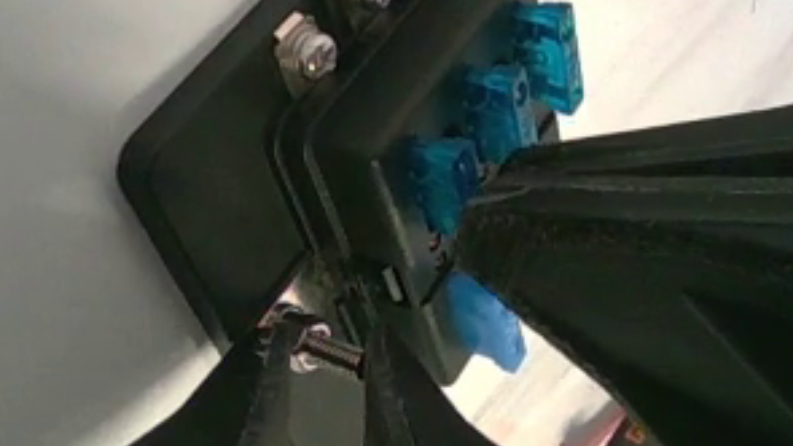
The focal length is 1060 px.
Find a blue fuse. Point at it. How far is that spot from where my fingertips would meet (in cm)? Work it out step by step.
Where the fingertips would meet: pixel (282, 338), depth ≈ 15.0 cm
Blue fuse: pixel (544, 30), depth ≈ 15.1 cm
Ahead = object depth - fingertip depth = 15.1 - 15.0 = 0.1 cm
Right of the fingertips ≈ 3.7 cm
Down from the fingertips ≈ -4.4 cm
Distance = √(ahead² + right² + down²) = √(0.1² + 3.7² + (-4.4)²) = 5.7 cm
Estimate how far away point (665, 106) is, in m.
0.277
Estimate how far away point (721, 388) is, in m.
0.110
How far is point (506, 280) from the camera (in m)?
0.128
